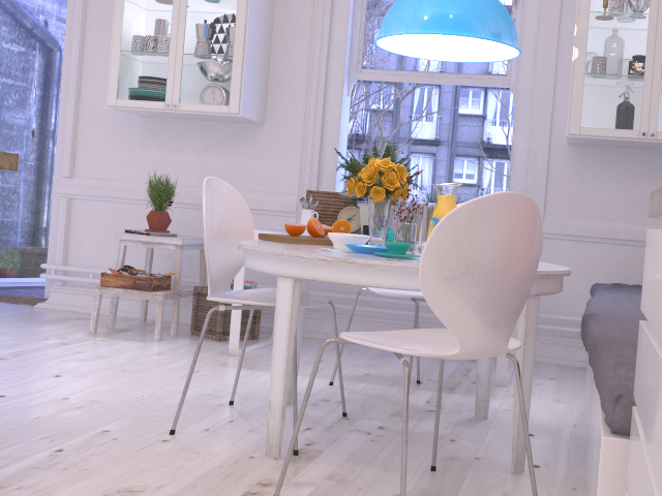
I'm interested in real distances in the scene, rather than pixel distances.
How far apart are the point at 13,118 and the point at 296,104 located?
2.35 m

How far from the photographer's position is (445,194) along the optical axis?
3.29m

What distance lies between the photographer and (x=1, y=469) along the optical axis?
2550 millimetres

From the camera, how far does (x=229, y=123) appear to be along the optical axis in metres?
5.59

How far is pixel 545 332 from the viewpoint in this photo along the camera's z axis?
5107mm

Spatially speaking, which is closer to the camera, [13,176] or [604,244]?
[604,244]

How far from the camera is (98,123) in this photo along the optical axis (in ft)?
19.1

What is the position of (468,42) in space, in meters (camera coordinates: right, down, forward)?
(0.56, -0.84, 3.71)

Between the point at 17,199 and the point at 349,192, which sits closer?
the point at 349,192

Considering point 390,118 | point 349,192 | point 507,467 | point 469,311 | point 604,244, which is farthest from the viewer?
point 390,118

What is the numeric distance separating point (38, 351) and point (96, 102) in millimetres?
2027

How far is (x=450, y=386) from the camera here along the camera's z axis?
13.6 ft

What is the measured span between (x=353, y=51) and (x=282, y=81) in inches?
18.2

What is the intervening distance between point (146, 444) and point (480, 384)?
1323 millimetres

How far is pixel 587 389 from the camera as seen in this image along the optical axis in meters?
3.90

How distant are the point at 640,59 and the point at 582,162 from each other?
27.6 inches

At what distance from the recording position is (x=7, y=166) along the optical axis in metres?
2.40

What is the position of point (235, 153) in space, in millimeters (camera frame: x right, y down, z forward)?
(-573, -572, 5587)

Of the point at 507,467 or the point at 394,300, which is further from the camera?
the point at 394,300

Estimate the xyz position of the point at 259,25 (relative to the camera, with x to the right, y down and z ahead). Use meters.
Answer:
(-0.41, -1.29, 5.30)

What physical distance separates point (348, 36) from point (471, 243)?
3.51 metres

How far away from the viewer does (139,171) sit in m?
5.76

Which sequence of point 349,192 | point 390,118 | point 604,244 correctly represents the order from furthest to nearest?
1. point 390,118
2. point 604,244
3. point 349,192
